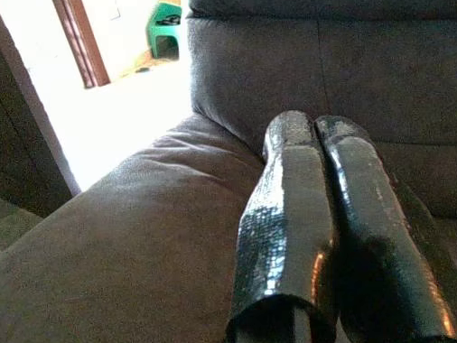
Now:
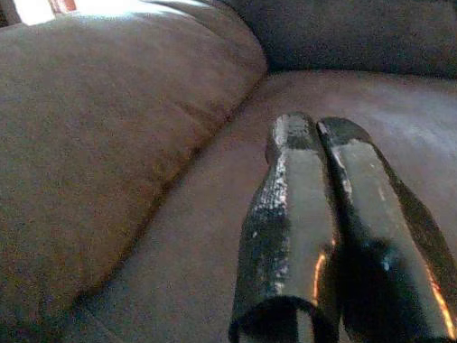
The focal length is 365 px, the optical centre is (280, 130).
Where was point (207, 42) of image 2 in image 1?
[222, 210]
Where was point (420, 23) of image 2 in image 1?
[439, 168]
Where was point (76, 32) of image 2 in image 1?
[95, 248]
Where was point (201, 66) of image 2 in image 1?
[217, 248]
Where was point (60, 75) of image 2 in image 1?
[78, 328]
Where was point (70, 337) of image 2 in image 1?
out of view
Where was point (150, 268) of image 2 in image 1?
out of view
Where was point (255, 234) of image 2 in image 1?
on the gripper
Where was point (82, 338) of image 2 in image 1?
out of view
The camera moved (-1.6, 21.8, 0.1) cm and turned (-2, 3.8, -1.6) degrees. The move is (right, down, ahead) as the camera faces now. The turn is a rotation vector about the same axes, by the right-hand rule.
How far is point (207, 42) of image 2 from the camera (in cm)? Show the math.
In image 1: (222, 210)
Lens distortion: small
Without the rotation = (222, 210) rotated by (2, -3.8, 1.6) degrees = (195, 196)
Parallax in y = 196 - 42 = 154 px
Pixels from centre = 196 - 130 = 66 px
Depth = (focal length * move down - pixels from centre * move ahead) / parallax = (365 * 21.8 - 66 * 0.1) / 154 = (7957 - 6.6) / 154 = 7950.4 / 154 = 51.6 cm
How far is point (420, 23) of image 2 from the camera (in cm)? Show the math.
In image 1: (439, 168)
Lens distortion: small
Without the rotation = (439, 168) rotated by (2, -3.8, 1.6) degrees = (410, 158)
Parallax in y = 158 - 23 = 135 px
Pixels from centre = 158 - 130 = 28 px
Depth = (focal length * move down - pixels from centre * move ahead) / parallax = (365 * 21.8 - 28 * 0.1) / 135 = (7957 - 2.8) / 135 = 7954.2 / 135 = 58.9 cm
